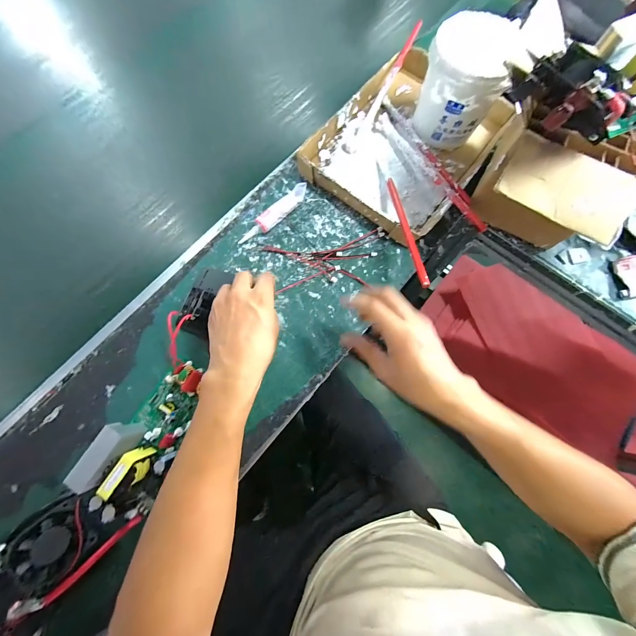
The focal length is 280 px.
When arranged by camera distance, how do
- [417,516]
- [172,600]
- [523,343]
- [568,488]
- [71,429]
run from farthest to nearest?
[523,343] > [417,516] > [71,429] > [568,488] > [172,600]

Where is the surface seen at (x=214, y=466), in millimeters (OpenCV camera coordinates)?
(-91, 130, 243)

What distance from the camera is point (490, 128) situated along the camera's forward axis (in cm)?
50.5

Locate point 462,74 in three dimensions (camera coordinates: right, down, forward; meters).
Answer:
(0.190, -0.320, 0.364)

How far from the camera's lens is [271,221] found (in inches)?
16.52

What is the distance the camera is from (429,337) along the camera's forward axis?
27.6cm

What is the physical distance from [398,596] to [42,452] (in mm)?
469

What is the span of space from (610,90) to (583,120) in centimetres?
6.6

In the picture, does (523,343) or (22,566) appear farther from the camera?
(523,343)

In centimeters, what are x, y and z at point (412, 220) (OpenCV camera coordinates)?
(14.8, -15.2, 43.5)

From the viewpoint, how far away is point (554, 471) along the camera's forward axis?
0.269 m

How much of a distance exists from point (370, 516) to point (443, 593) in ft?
0.601

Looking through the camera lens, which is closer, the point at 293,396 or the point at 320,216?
the point at 293,396

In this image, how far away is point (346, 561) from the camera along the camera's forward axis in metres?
0.356

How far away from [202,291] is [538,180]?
16.48 inches

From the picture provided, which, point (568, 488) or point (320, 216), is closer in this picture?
point (568, 488)

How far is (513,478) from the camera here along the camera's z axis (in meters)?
0.294

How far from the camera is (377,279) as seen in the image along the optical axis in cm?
41.6

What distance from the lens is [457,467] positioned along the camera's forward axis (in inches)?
20.10

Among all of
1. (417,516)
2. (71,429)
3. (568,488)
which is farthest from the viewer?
(417,516)

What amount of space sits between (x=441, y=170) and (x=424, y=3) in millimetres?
701

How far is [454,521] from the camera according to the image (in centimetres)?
45.7

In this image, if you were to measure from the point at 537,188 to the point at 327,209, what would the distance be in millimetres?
270
